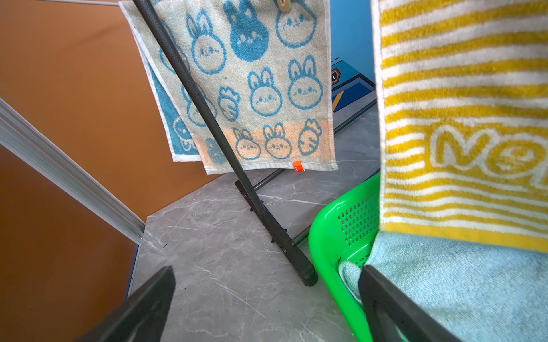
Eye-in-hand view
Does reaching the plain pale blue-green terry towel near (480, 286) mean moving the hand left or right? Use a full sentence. In the photo, the plain pale blue-green terry towel near (480, 286) is found to the right of the gripper.
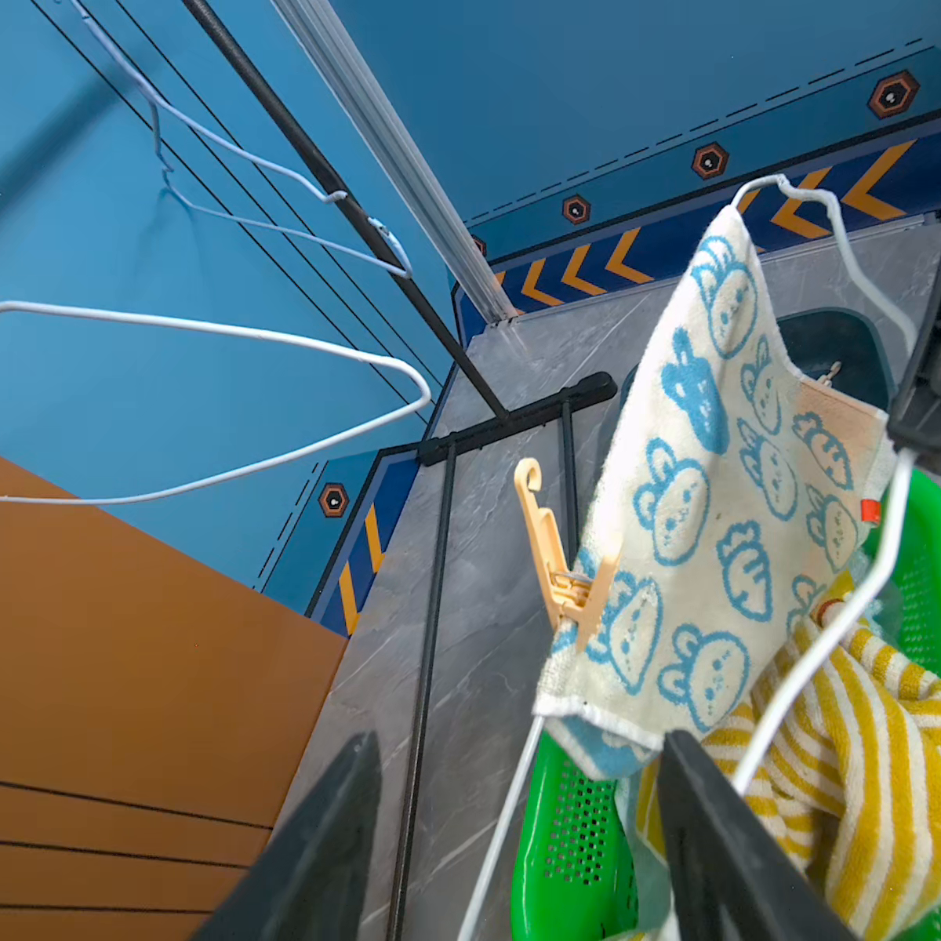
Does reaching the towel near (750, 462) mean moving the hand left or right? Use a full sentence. In the photo, the towel near (750, 462) is found to the right of the gripper.
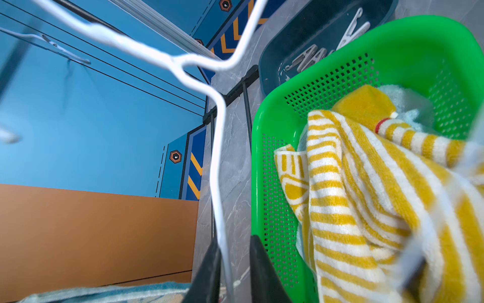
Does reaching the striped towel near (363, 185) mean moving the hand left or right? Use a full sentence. In the photo, the striped towel near (363, 185) is found to the right of the gripper.
